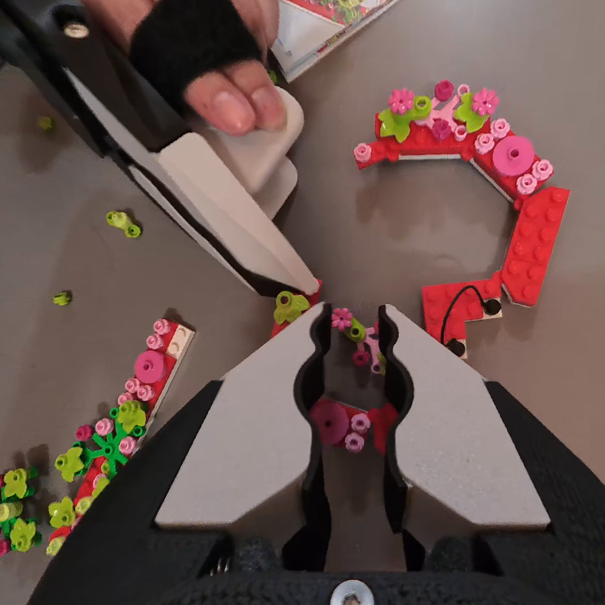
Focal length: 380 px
What is the direct line distance between pixel <569, 278> and pixel <220, 119>?
A: 0.146 meters
B: 0.095 meters
C: 0.223 meters
-> A
Tell me how far into the scene pixel <72, 114> sits, measured from the camera.
A: 0.172 meters
B: 0.057 meters
C: 0.099 meters
D: 0.299 meters
-> A
How far off is pixel <565, 503> from whoever took this picture?
A: 0.120 meters
B: 0.057 meters
-> B
Find the real distance, not the image one, between pixel <374, 462> and pixel <565, 503>.
A: 0.236 meters
B: 0.109 meters
-> B
Can you measure pixel <470, 105> to pixel <402, 185>?
A: 0.041 meters
B: 0.023 meters
C: 0.074 meters
-> A
Is pixel <220, 119> nearer than 0.33 meters to the camera or not?
A: No
B: Yes
-> B
Find the depth of pixel <470, 105>.
A: 0.152 meters
B: 0.086 meters
C: 0.049 meters
-> A
Would you say pixel <569, 278> is behind pixel <402, 185>, depth-wise, from the camera's view?
A: Yes
B: No
-> B
